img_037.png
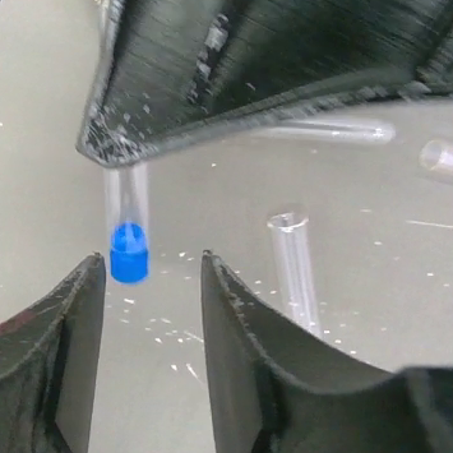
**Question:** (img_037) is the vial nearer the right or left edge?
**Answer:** left

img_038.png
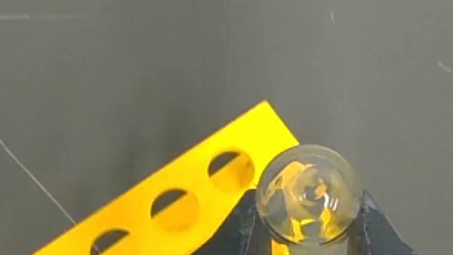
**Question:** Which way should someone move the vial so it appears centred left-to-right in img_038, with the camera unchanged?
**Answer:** left

